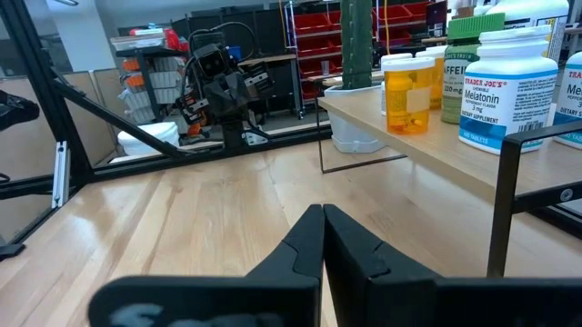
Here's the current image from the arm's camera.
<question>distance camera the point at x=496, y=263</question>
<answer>17.5 centimetres, roughly.</answer>
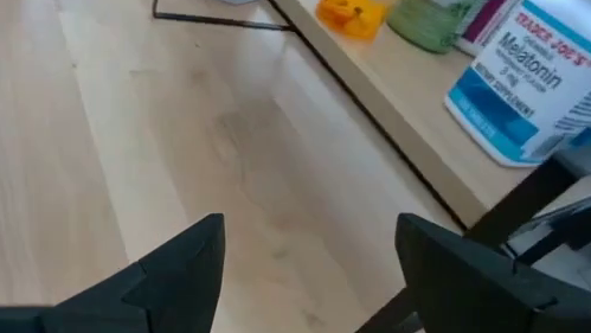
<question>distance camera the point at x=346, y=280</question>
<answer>28.7 centimetres, roughly.</answer>
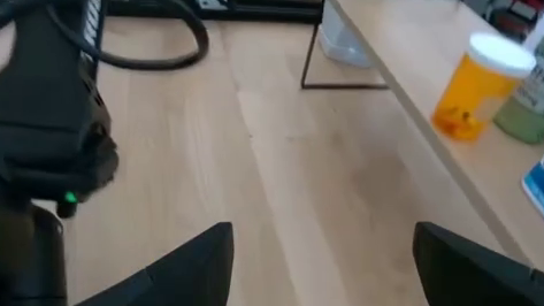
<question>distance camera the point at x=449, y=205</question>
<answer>43.1 centimetres, roughly.</answer>
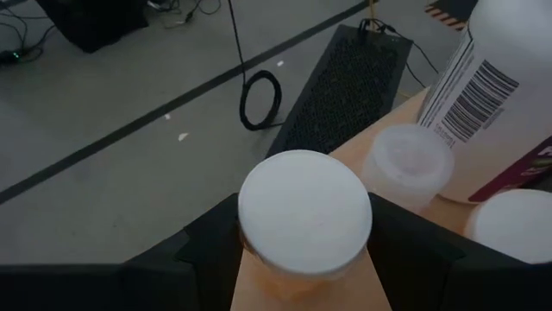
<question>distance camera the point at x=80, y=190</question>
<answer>126.4 centimetres, roughly.</answer>
